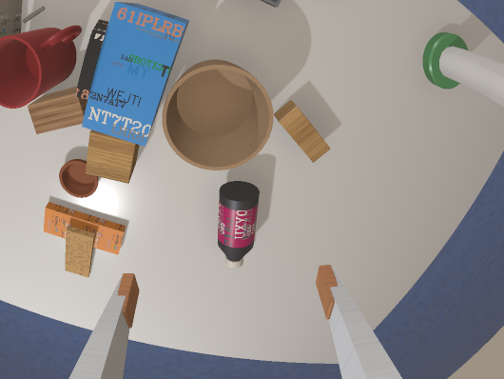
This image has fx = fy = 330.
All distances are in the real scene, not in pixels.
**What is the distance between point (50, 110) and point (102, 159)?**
9.3 cm

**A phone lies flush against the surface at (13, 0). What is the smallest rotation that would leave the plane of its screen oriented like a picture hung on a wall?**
0 degrees

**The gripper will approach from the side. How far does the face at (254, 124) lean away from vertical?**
5 degrees

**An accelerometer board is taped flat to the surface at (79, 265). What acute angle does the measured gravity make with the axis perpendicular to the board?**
12 degrees

